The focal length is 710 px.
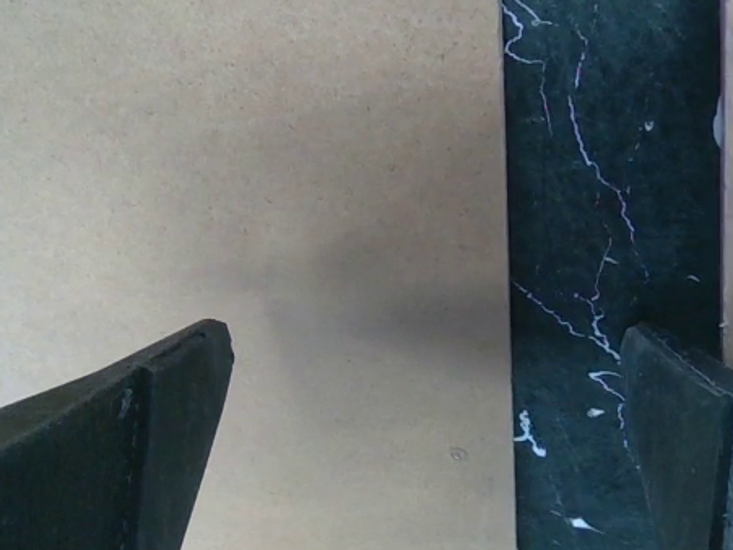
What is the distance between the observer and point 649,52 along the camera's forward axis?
0.11 m

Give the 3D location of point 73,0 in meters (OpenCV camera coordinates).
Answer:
(-0.058, -0.055, 0.148)

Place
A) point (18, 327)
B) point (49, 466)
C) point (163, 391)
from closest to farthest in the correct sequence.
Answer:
point (49, 466) → point (163, 391) → point (18, 327)

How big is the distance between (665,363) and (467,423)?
0.07 metres

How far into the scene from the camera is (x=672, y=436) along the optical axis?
0.367ft

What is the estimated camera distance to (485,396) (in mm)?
171

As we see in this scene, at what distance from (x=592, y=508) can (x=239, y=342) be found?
10.2 cm

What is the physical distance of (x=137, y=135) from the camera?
16.3cm

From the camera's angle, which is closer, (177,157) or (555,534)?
(177,157)

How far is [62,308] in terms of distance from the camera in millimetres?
209

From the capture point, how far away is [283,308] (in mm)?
177

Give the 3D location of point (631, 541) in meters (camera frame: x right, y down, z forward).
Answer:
(0.071, 0.071, 0.183)

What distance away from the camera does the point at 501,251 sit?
0.477 ft

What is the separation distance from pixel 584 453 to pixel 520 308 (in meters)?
0.05

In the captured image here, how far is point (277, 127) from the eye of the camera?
0.485 feet

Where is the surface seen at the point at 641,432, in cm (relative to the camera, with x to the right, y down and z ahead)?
(5.3, 3.0, 13.0)

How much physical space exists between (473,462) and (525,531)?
29 millimetres

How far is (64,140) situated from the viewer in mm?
172

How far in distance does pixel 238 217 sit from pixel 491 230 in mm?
59

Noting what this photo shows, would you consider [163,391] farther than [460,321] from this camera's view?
No

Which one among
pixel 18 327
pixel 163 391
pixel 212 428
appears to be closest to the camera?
pixel 163 391

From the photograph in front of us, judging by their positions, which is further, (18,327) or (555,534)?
(18,327)
